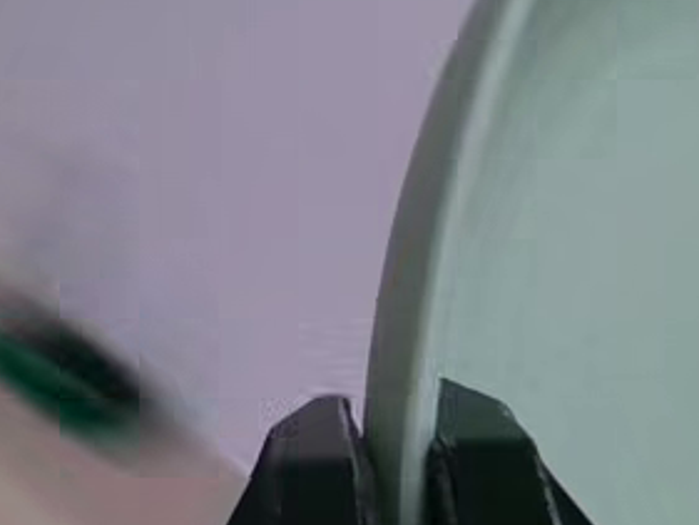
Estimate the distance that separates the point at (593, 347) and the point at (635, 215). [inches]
About 0.8 inches apart.
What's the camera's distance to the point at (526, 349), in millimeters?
Somewhere near 119 millimeters.
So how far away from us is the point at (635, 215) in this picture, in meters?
0.133 meters or so.
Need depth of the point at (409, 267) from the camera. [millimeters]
About 82 millimeters.
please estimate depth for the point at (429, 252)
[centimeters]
8.0 centimeters from the camera.
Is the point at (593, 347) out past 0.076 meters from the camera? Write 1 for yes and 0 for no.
1
